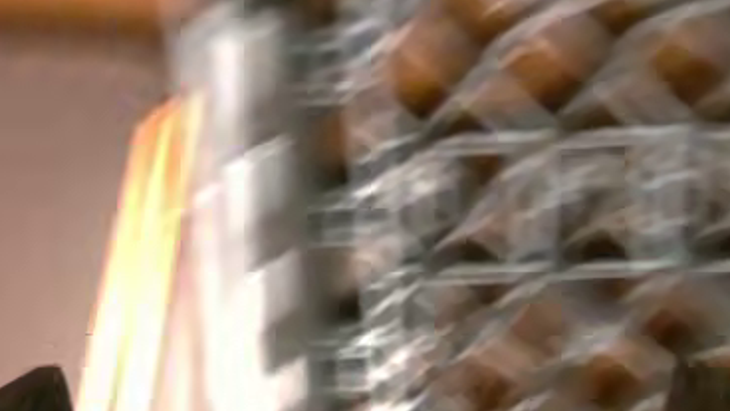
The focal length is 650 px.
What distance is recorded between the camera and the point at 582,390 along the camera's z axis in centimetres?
28.5

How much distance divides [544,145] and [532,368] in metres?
0.099

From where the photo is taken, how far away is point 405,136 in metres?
0.269

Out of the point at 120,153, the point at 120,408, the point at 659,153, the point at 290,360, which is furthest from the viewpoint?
the point at 120,408

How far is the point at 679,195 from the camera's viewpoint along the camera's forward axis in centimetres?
26.1

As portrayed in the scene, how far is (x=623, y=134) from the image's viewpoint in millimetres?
260

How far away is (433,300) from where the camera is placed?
0.284 meters

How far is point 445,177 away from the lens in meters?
0.270

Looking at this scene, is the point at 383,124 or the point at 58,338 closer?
the point at 383,124

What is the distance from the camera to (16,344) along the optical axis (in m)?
0.320

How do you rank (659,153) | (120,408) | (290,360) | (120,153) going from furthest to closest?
(120,408) → (120,153) → (659,153) → (290,360)

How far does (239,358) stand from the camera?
20.3 centimetres

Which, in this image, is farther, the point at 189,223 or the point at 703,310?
the point at 189,223

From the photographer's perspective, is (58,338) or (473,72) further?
(58,338)

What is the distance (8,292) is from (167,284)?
0.267ft

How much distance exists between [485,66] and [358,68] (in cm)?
5.2

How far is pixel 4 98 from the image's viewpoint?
295mm

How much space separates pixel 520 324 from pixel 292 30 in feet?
0.522

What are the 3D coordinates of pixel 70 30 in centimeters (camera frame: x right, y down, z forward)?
(-13.2, -7.8, 28.5)

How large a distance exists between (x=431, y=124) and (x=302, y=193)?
0.200ft

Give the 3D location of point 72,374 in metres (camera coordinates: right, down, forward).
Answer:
(-0.145, 0.083, 0.321)

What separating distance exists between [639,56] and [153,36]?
0.675 feet

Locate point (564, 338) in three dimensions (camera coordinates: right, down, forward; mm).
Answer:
(87, 58, 282)
